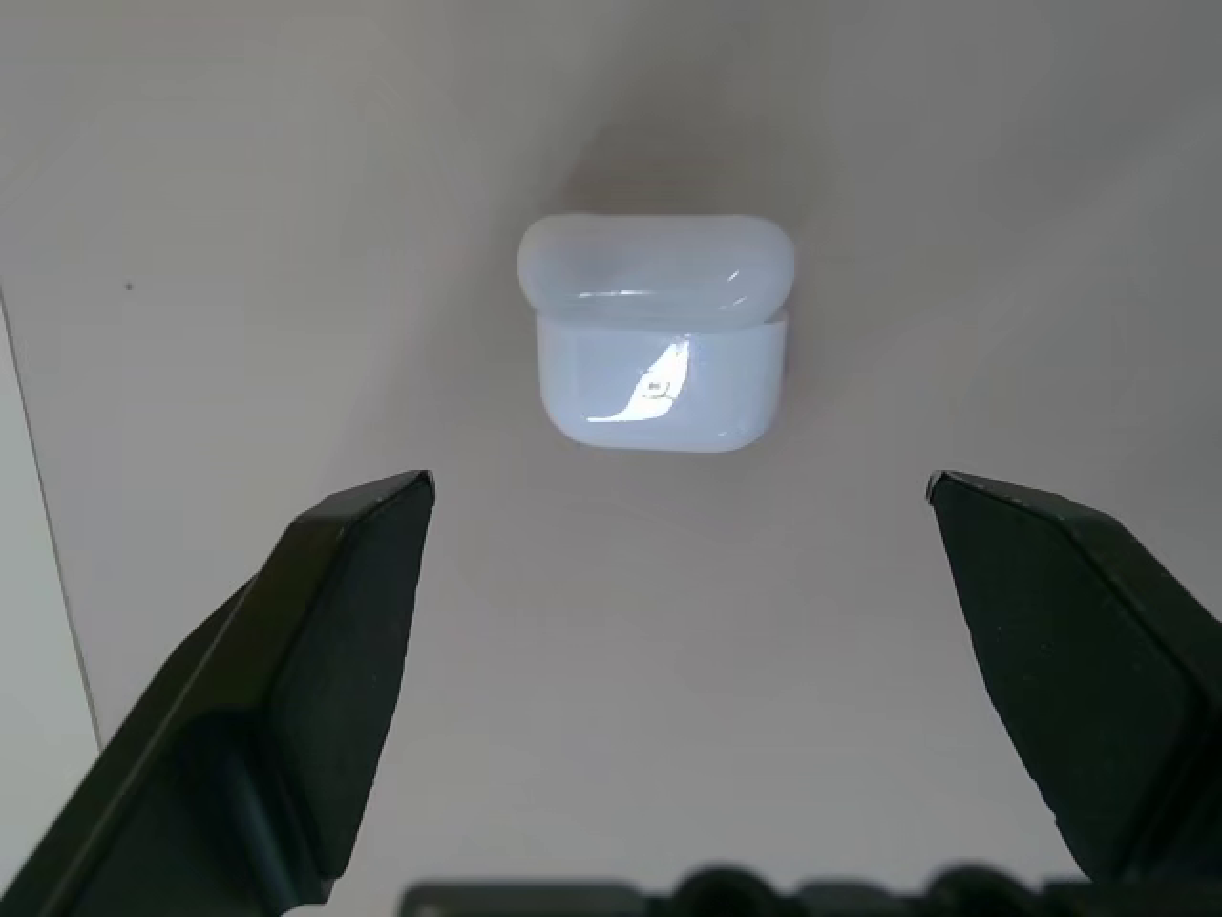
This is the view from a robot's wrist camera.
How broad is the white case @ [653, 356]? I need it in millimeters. 45 mm
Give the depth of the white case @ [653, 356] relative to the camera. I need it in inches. 5.3 in
